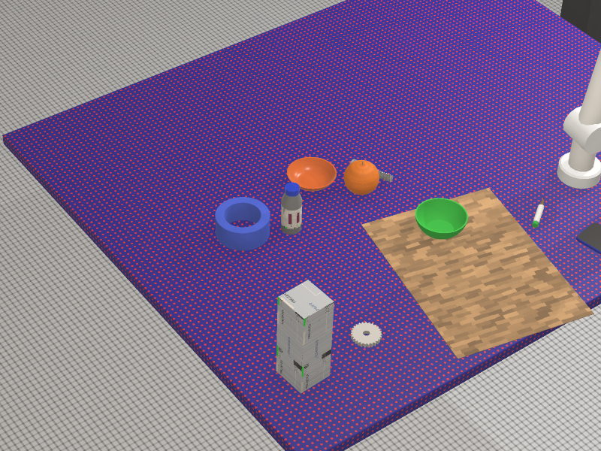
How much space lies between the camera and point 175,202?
10.040 feet

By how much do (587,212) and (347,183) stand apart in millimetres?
514

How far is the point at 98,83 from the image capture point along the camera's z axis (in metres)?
4.668

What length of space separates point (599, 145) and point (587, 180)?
0.290 feet

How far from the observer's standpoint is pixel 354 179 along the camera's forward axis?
3.049 m

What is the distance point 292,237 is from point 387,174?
276 mm

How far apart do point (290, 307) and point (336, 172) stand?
2.001 ft

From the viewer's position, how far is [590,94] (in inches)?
118.33

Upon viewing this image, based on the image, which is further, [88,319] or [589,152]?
[88,319]

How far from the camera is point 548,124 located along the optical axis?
10.811 feet

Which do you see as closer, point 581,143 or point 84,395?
point 581,143

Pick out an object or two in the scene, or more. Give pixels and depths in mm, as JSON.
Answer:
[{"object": "gear", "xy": [364, 339], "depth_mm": 2766}]

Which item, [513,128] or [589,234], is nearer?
[589,234]

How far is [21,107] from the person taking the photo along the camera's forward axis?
4.560 m

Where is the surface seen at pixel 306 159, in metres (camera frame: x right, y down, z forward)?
(0.012, -0.143, 3.141)

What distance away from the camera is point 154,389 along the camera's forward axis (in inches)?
145.69

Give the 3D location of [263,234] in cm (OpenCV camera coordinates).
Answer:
(-7.6, 1.9, 295.3)

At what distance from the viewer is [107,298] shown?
3940mm
